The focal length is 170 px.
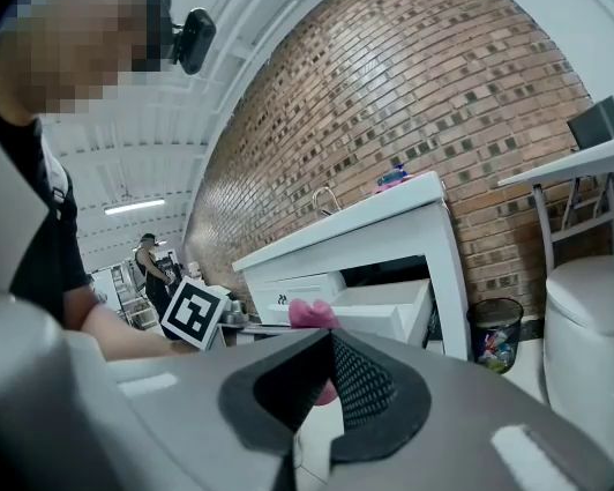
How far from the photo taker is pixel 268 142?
1320mm

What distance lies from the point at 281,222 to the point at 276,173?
38.7 cm

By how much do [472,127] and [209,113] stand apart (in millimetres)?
2941

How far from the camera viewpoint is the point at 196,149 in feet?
8.459

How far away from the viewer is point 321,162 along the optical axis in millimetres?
999

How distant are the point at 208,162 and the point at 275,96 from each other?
1895mm

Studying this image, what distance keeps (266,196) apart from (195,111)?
1.846 m

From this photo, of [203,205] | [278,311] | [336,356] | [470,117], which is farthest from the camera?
[203,205]

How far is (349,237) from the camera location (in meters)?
0.425

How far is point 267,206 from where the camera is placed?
1.503m

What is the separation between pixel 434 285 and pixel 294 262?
0.437 m

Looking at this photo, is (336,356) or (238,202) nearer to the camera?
(336,356)

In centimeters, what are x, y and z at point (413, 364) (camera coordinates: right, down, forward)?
(4.5, 5.2, 5.8)

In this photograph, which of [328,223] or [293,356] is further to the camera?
[328,223]

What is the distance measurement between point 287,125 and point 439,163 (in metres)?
1.035

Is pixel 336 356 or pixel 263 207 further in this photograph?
pixel 263 207

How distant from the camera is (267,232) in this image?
159.4 centimetres

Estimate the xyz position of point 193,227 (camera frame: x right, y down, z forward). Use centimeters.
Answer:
(-290.0, -45.6, 412.3)

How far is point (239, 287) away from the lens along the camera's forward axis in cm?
247.9

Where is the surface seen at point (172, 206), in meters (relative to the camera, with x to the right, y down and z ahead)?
(-3.554, -1.002, 4.044)

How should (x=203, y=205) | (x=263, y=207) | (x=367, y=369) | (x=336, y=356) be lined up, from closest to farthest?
(x=367, y=369), (x=336, y=356), (x=263, y=207), (x=203, y=205)

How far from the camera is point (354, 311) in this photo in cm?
21.0

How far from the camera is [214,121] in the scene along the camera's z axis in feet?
7.186
